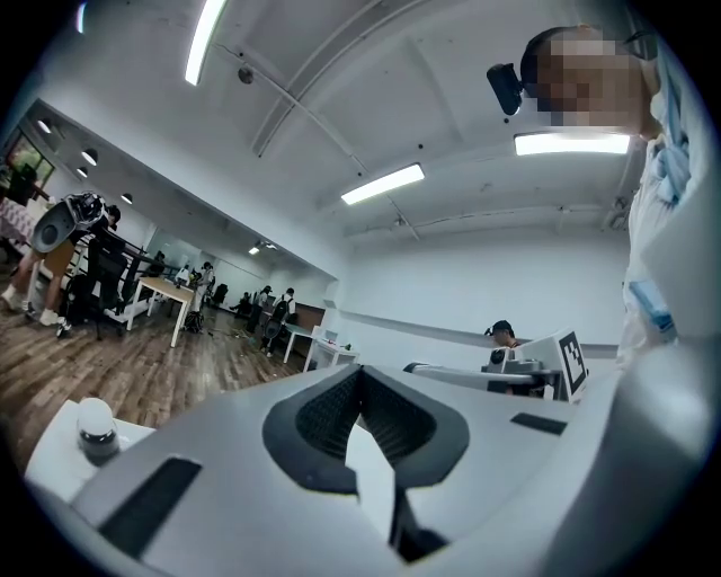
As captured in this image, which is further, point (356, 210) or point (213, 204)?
point (356, 210)

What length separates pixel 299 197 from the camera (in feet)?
10.241

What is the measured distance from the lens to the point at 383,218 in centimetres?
335.0

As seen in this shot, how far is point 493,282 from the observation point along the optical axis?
2125 mm

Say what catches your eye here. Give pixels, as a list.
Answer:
- capped jar [97, 426]

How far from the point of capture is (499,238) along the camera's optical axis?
2.234 meters

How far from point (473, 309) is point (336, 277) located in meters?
2.856

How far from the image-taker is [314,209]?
341.7 centimetres

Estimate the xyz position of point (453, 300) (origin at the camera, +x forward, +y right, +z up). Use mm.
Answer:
(2428, 1449, -217)

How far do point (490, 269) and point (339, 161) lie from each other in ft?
9.573

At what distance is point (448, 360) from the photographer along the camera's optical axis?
2.198 m

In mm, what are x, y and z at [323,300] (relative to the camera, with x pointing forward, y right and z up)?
(4026, -855, -337)

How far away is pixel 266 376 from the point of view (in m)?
2.310

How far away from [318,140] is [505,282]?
350.0 centimetres

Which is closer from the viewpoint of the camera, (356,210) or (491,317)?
(491,317)

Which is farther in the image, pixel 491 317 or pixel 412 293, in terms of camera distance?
pixel 412 293

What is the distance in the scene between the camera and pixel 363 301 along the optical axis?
3.505m

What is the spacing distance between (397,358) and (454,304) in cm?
127.8
